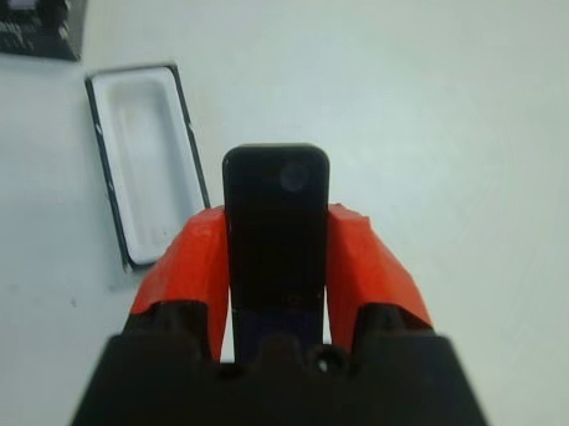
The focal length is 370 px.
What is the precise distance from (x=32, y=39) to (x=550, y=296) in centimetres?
34.5

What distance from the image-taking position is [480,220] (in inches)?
9.80

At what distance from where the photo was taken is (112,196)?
18.7 centimetres

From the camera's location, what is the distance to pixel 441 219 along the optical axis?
24.3cm

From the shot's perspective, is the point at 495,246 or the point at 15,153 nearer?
the point at 15,153

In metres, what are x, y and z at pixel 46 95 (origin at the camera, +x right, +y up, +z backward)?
(-0.132, 0.065, -0.207)

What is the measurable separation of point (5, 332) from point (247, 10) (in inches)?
9.07

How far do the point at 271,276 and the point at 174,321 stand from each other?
4.8cm

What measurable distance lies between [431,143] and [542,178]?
8.7 cm

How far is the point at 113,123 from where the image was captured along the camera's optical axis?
0.195 m

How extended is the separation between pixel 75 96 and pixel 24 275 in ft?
0.334

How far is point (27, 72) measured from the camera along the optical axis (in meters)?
0.208

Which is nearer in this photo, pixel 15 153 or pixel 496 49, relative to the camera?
pixel 15 153

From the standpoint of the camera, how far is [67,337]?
0.601 feet

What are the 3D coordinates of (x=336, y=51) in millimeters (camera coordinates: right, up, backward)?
(33, 104, -253)

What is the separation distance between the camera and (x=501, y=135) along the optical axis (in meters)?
0.267

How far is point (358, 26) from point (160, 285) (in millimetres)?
242

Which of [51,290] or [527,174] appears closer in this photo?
[51,290]

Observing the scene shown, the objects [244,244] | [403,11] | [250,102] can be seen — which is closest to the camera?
[244,244]

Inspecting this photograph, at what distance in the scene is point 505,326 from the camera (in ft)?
0.774

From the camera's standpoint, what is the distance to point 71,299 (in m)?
0.187

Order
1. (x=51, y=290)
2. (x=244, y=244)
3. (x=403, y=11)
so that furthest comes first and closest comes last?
(x=403, y=11), (x=51, y=290), (x=244, y=244)

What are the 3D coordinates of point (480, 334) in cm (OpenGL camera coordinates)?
(12.3, -7.7, -23.1)
